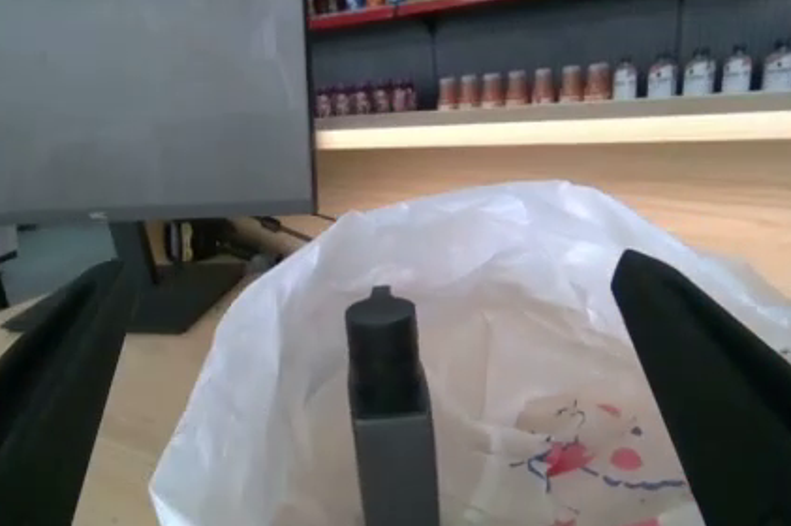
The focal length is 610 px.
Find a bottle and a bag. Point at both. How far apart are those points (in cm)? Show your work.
Bottle: pixel (391, 451), depth ≈ 25.8 cm
Bag: pixel (600, 318), depth ≈ 34.0 cm
Gap in the image plane ≈ 13.5 cm
Depth gap = 34.0 - 25.8 = 8.2 cm
Total distance = sqrt(gap in the image plane^2 + depth gap^2) = sqrt(13.5^2 + 8.2^2) = 15.8 cm
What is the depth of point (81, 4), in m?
0.63
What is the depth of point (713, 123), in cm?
43.2
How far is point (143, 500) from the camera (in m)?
0.41
